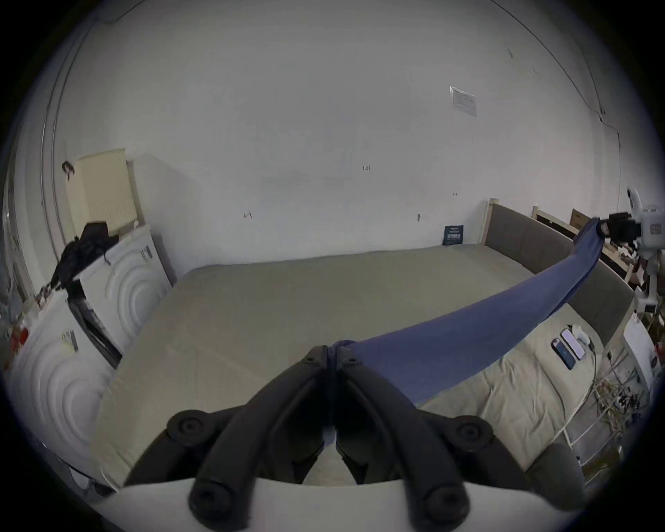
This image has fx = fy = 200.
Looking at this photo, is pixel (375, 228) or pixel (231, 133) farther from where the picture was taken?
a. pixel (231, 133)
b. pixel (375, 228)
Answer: b. pixel (375, 228)
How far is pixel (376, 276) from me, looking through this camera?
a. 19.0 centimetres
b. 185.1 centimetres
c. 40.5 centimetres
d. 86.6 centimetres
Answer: d. 86.6 centimetres
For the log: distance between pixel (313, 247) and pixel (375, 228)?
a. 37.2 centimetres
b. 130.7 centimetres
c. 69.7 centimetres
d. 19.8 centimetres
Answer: a. 37.2 centimetres
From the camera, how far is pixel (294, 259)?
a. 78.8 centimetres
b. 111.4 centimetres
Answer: b. 111.4 centimetres
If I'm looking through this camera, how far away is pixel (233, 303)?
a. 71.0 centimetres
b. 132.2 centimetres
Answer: a. 71.0 centimetres
